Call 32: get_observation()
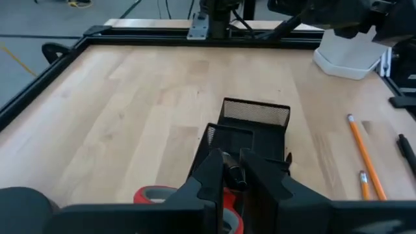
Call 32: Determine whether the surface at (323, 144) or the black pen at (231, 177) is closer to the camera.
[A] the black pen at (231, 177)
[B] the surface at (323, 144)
A

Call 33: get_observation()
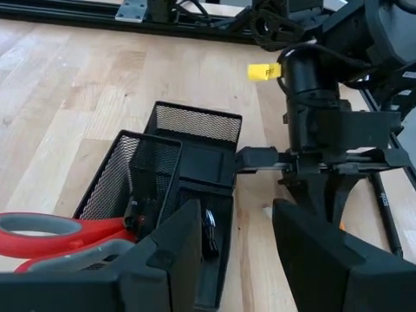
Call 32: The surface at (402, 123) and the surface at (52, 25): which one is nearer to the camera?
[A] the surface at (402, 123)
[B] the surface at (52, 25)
A

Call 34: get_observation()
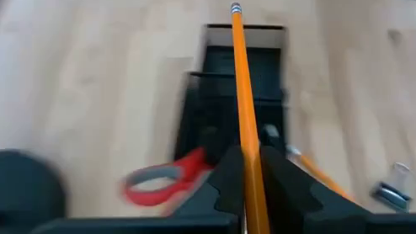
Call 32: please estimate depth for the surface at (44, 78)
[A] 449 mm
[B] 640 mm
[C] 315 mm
A

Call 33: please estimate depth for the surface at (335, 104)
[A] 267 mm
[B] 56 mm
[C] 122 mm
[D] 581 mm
A

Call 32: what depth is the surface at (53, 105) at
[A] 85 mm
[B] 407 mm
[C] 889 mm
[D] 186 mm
B

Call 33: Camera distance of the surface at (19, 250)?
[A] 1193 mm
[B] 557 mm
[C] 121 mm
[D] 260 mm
C

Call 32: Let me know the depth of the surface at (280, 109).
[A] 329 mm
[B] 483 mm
A

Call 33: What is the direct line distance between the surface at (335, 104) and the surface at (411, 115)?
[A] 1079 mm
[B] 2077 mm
B

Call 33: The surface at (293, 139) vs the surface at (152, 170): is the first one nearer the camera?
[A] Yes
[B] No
B

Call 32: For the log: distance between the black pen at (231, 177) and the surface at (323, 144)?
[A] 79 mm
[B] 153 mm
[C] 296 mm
C

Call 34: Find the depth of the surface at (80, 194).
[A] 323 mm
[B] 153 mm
A

